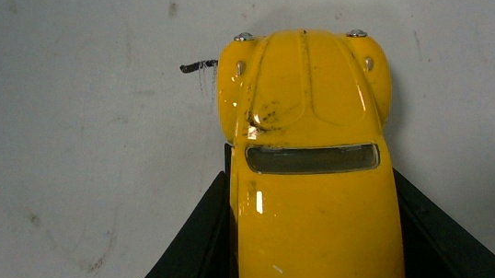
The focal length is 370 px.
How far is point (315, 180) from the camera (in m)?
0.078
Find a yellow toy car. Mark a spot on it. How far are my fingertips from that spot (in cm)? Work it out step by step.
Where the fingertips would meet: at (289, 178), depth ≈ 10.0 cm
Yellow toy car: at (304, 96), depth ≈ 9.1 cm
Ahead = object depth − fingertip depth = 9.1 − 10.0 = -0.9 cm
Right of the fingertips ≈ 0.3 cm
Down from the fingertips ≈ -2.3 cm
Straight-line distance = √(ahead² + right² + down²) = √((-0.9)² + 0.3² + (-2.3)²) = 2.5 cm
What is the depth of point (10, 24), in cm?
12.4
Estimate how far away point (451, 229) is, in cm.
7.2
